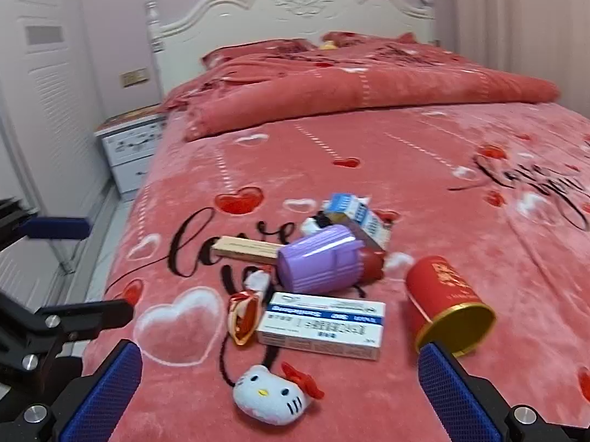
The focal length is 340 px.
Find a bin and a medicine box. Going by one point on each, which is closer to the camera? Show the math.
Bin: pixel (320, 261), depth ≈ 33.1 cm
Medicine box: pixel (323, 324), depth ≈ 29.5 cm
Depths: 29.5 < 33.1
Closer to the camera: medicine box
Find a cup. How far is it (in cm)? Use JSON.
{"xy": [446, 302], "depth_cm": 23.8}
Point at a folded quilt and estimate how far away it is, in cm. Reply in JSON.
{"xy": [358, 98], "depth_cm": 91.9}
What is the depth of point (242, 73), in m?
1.149
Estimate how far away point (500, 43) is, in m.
1.451
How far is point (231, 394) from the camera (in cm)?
26.3
